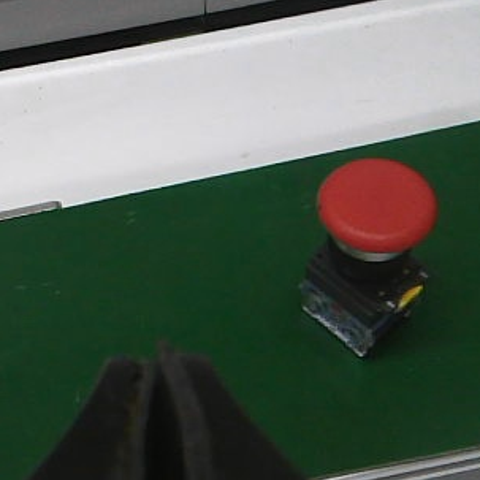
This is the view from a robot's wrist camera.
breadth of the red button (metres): 0.036
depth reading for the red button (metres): 0.248
